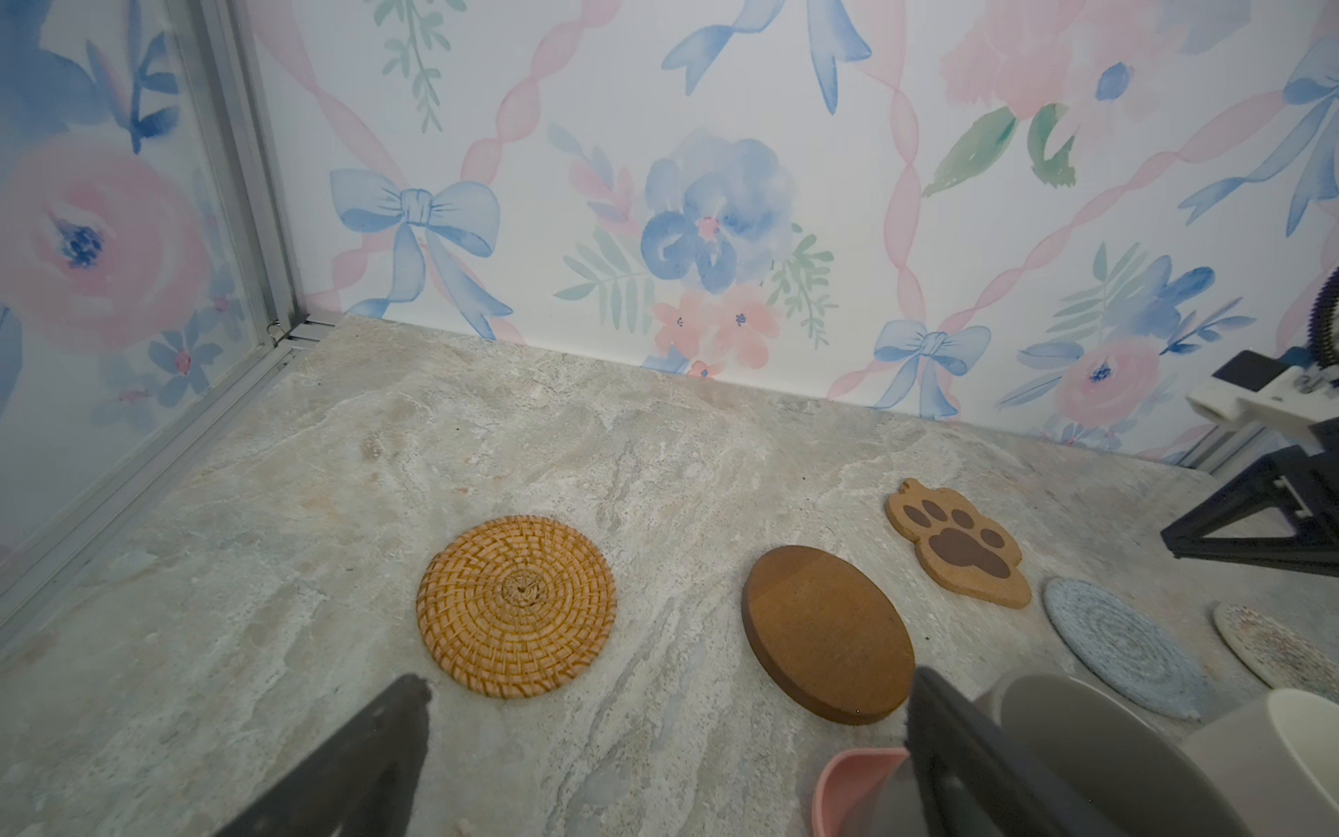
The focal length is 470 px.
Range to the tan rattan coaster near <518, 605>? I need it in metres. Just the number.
0.261
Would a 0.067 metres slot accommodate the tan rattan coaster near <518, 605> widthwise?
no
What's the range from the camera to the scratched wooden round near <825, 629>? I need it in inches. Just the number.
11.4
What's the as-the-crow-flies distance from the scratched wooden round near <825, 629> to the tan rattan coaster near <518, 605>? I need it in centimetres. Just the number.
18.4
